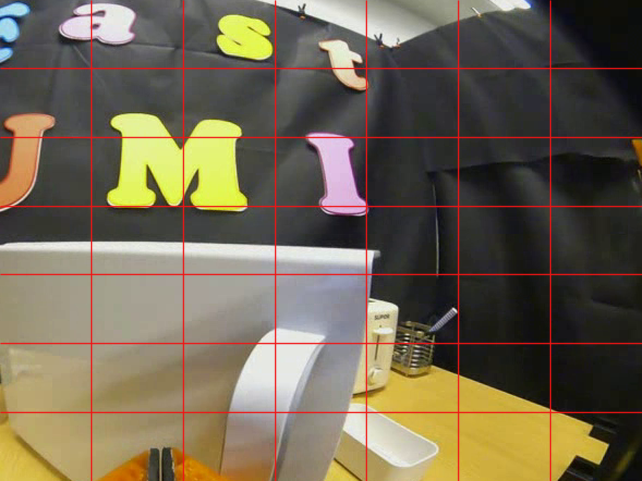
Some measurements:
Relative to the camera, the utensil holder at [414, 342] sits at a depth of six hundred twenty millimetres.
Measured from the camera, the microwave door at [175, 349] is one hundred forty-one millimetres away.
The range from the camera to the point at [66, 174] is five hundred eighty-five millimetres.
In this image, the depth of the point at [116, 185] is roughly six hundred fifty-one millimetres.
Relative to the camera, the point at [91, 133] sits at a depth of six hundred thirty-five millimetres.
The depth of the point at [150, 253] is one hundred fifty-three millimetres.
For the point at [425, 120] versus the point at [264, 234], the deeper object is the point at [425, 120].
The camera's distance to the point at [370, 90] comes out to one thousand one hundred fifty-three millimetres.
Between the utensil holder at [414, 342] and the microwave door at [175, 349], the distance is five hundred sixty-one millimetres.
